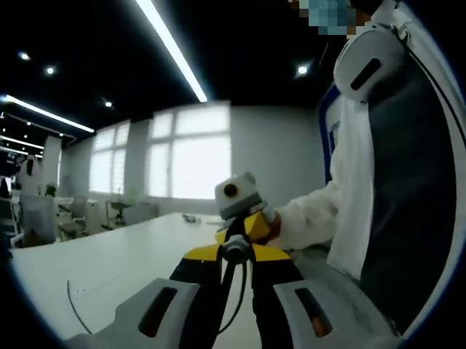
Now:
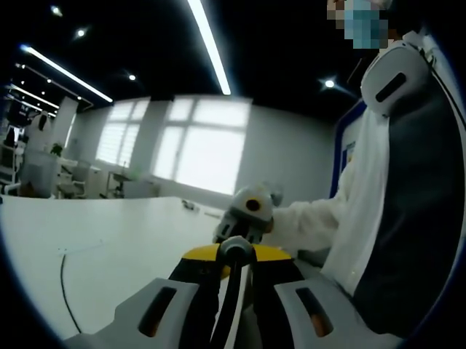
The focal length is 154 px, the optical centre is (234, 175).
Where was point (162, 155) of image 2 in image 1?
[153, 174]
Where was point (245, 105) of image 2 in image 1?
[223, 108]
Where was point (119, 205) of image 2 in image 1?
[122, 234]
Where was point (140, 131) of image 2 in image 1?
[127, 155]
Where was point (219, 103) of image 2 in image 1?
[198, 111]
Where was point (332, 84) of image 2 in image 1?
[305, 70]
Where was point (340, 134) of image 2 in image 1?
[323, 116]
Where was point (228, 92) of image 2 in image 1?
[205, 99]
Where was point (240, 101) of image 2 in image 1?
[218, 105]
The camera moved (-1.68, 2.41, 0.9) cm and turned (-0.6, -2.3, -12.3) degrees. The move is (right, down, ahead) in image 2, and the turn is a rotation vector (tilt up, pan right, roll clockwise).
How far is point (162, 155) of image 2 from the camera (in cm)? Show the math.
Same point in image 1: (153, 174)
Lens distortion: too large to triangulate
Depth ≈ 255.9 cm
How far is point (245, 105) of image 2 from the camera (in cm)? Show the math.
Same point in image 1: (223, 108)
Lens distortion: too large to triangulate
Depth ≈ 242.2 cm
